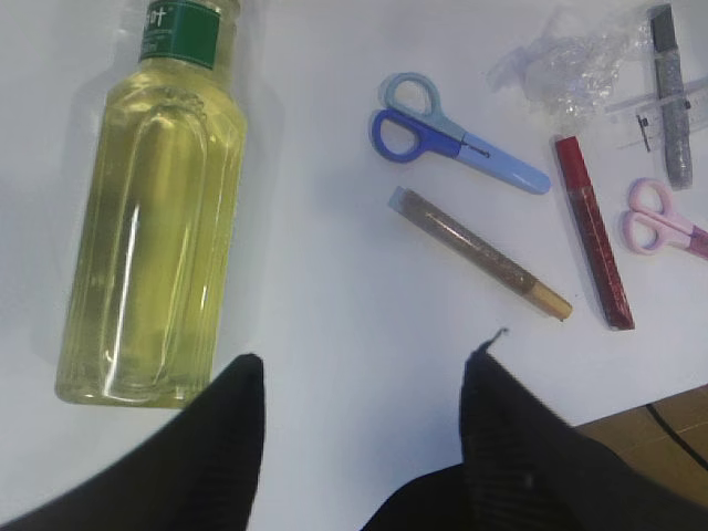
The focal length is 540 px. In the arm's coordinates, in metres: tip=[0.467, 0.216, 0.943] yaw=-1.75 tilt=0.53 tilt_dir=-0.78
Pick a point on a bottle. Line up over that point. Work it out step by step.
Bottle: at (141, 329)
Going straight down, the gripper lands at: (253, 326)
Gap right in the picture ≈ -0.053 m
Gap up in the picture ≈ 0.004 m
Picture right, in the arm's axes = (cos(yaw), sin(yaw)) = (cos(-1.75), sin(-1.75)) = (-0.178, -0.984)
Picture up, in the arm's axes = (-sin(yaw), cos(yaw)) = (0.984, -0.178)
Move = gap right · picture right + gap up · picture up = -0.053 · (-0.178, -0.984) + 0.004 · (0.984, -0.178) = (0.013, 0.051) m
Goal = tip + move = (0.467, 0.216) + (0.013, 0.051) = (0.480, 0.267) m
Length of the move = √(0.013² + 0.051²) = 0.053 m
Lined up to begin with (within 0.02 m)? 0.053 ≥ 0.02, so no
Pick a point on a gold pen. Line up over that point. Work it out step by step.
Gold pen: at (422, 212)
Going straight down, the gripper lands at: (253, 326)
Gap right in the picture ≈ 0.093 m
Gap up in the picture ≈ 0.064 m
Picture right, in the arm's axes = (cos(yaw), sin(yaw)) = (cos(-1.75), sin(-1.75)) = (-0.178, -0.984)
Picture up, in the arm's axes = (-sin(yaw), cos(yaw)) = (0.984, -0.178)
Move = gap right · picture right + gap up · picture up = 0.093 · (-0.178, -0.984) + 0.064 · (0.984, -0.178) = (0.046, -0.103) m
Goal = tip + move = (0.467, 0.216) + (0.046, -0.103) = (0.513, 0.113) m
Length of the move = √(0.046² + (-0.103)²) = 0.113 m
Lined up to begin with (within 0.02 m)? 0.113 ≥ 0.02, so no
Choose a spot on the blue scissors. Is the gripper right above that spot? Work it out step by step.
Blue scissors: at (436, 133)
Going straight down, the gripper lands at: (253, 326)
Gap right in the picture ≈ 0.105 m
Gap up in the picture ≈ 0.112 m
Picture right, in the arm's axes = (cos(yaw), sin(yaw)) = (cos(-1.75), sin(-1.75)) = (-0.178, -0.984)
Picture up, in the arm's axes = (-sin(yaw), cos(yaw)) = (0.984, -0.178)
Move = gap right · picture right + gap up · picture up = 0.105 · (-0.178, -0.984) + 0.112 · (0.984, -0.178) = (0.092, -0.123) m
Goal = tip + move = (0.467, 0.216) + (0.092, -0.123) = (0.559, 0.093) m
Length of the move = √(0.092² + (-0.123)²) = 0.154 m
Lined up (within 0.02 m)? 0.154 ≥ 0.02, so no
